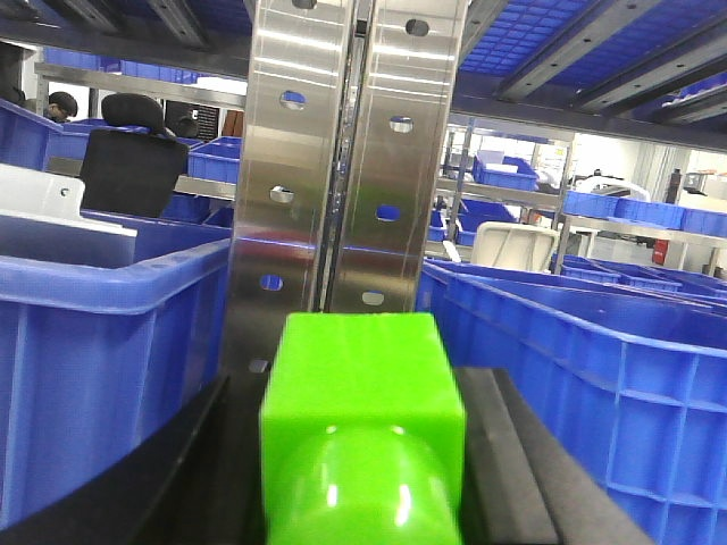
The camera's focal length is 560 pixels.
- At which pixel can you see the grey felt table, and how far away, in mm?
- grey felt table not visible
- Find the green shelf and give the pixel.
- can't see any green shelf
